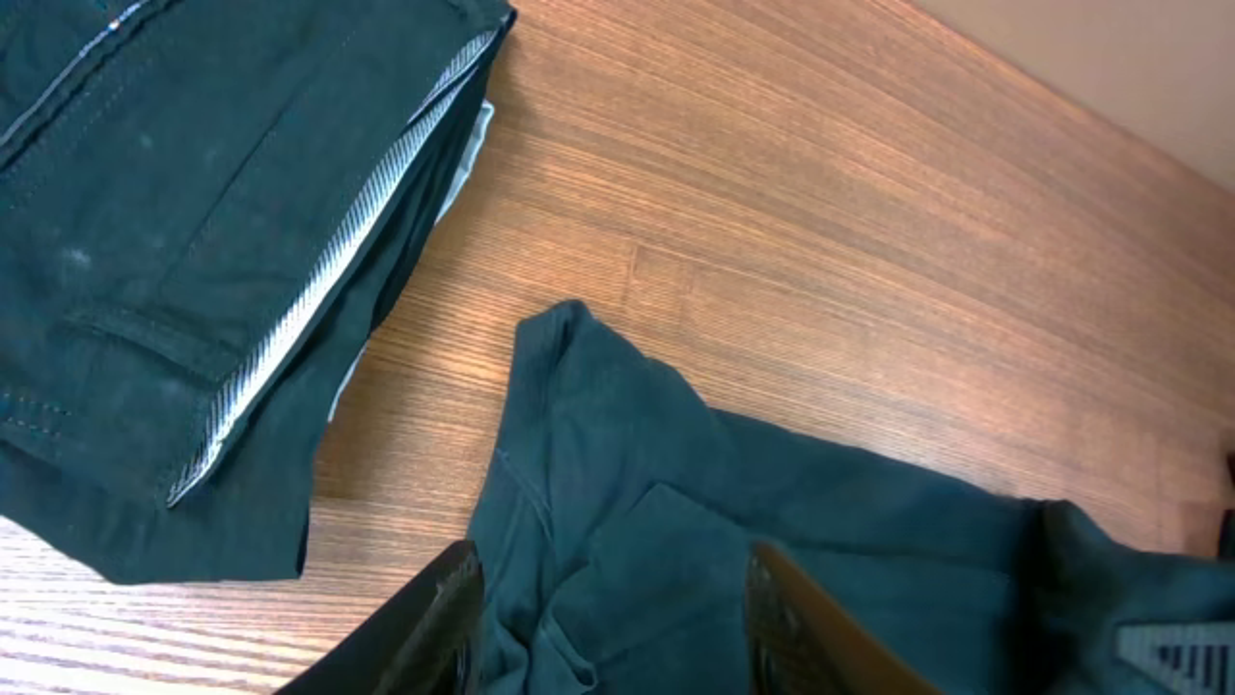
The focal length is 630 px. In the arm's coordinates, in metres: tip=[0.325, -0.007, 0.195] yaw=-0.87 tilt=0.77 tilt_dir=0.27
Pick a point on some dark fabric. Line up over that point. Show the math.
Dark fabric: at (641, 481)
Going straight down, the gripper lands at: (441, 520)
Error right in the picture ~ 0.098 m
Error up in the picture ~ 0.019 m
Picture right, in the arm's axes = (cos(yaw), sin(yaw)) = (cos(-0.87), sin(-0.87)) = (0.645, -0.764)
Picture up, in the arm's axes = (-sin(yaw), cos(yaw)) = (0.764, 0.645)
Move = error right * picture right + error up * picture up = 0.098 * (0.645, -0.764) + 0.019 * (0.764, 0.645) = (0.078, -0.063) m
Target = tip + move = (0.325, -0.007) + (0.078, -0.063) = (0.403, -0.070) m
Length of the move = sqrt(0.078**2 + (-0.063)**2) = 0.100 m
Lined up before the move (within 0.02 m)? 0.100 >= 0.02, so no
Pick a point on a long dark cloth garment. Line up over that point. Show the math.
Long dark cloth garment: at (234, 132)
Going straight down, the gripper lands at: (441, 520)
Error right in the picture ~ -0.088 m
Error up in the picture ~ 0.132 m
Picture right, in the arm's axes = (cos(yaw), sin(yaw)) = (cos(-0.87), sin(-0.87)) = (0.645, -0.764)
Picture up, in the arm's axes = (-sin(yaw), cos(yaw)) = (0.764, 0.645)
Move = error right * picture right + error up * picture up = -0.088 * (0.645, -0.764) + 0.132 * (0.764, 0.645) = (0.044, 0.152) m
Target = tip + move = (0.325, -0.007) + (0.044, 0.152) = (0.369, 0.145) m
Length of the move = sqrt(0.044**2 + 0.152**2) = 0.158 m
Lined up before the move (within 0.02 m)? 0.158 >= 0.02, so no
